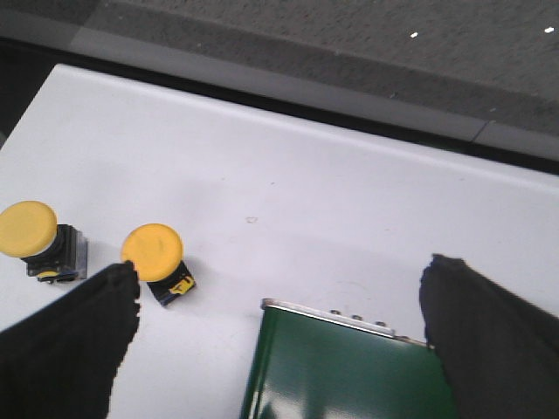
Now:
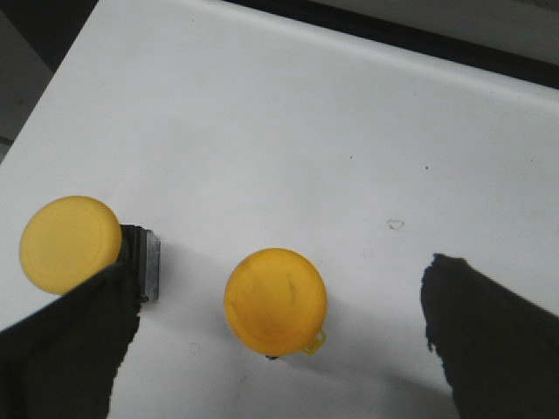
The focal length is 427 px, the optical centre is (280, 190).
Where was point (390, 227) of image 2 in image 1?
[248, 221]
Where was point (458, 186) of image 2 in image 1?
[293, 192]
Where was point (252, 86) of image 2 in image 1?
[156, 136]
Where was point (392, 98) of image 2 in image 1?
[252, 139]
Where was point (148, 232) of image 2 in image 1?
[78, 232]
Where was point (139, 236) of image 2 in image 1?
[71, 233]
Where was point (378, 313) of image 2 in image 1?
[238, 276]
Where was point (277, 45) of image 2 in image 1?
[174, 108]
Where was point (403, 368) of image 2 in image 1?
[254, 309]
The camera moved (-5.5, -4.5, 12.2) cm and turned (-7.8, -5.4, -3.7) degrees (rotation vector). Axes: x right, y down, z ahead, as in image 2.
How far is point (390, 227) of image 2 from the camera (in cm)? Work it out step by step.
Same point in image 1: (248, 221)
Lens distortion: small
Without the rotation = (248, 221) rotated by (7.8, 5.4, 3.7) degrees = (288, 162)
Parallax in x = 288 - 390 = -102 px
Pixels from centre = 288 - 280 = 8 px
Depth = (focal length * move right - pixels from centre * move ahead) / parallax = (427 * (-5.5) - 8 * 12.2) / (-102) = (-2348.5 - 97.6) / (-102) = -2446.1 / (-102) = 24.0 cm
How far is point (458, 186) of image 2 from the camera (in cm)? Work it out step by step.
Same point in image 1: (293, 192)
Lens distortion: small
Without the rotation = (293, 192) rotated by (7.8, 5.4, 3.7) degrees = (336, 136)
Parallax in x = 336 - 458 = -122 px
Pixels from centre = 336 - 280 = 56 px
Depth = (focal length * move right - pixels from centre * move ahead) / parallax = (427 * (-5.5) - 56 * 12.2) / (-122) = (-2348.5 - 683.2) / (-122) = -3031.7 / (-122) = 24.8 cm
